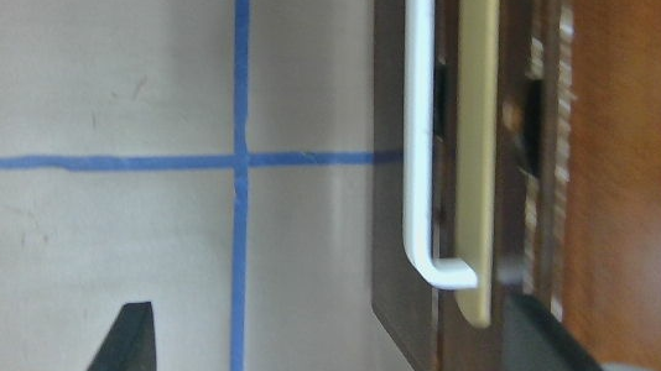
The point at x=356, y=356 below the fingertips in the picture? Yes.
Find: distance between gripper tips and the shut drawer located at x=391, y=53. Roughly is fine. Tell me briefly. From the fingertips, the distance to the shut drawer located at x=391, y=53 comes to 25 cm.
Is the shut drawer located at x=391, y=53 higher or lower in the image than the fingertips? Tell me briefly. The shut drawer located at x=391, y=53 is higher in the image.
